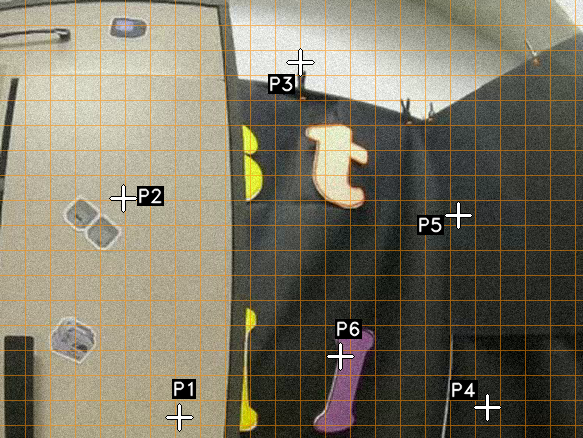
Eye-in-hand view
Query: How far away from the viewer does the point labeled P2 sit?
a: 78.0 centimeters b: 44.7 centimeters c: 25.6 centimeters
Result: b
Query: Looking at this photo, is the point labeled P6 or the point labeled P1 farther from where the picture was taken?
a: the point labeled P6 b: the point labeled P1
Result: a
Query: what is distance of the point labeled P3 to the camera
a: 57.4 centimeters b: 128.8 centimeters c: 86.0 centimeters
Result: b
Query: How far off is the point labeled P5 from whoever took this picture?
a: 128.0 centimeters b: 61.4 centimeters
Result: a
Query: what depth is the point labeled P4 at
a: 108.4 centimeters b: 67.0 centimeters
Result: a
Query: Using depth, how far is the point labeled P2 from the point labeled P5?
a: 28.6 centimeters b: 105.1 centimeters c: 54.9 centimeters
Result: b
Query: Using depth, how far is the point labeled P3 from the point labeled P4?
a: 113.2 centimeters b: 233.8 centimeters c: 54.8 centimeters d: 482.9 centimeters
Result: a
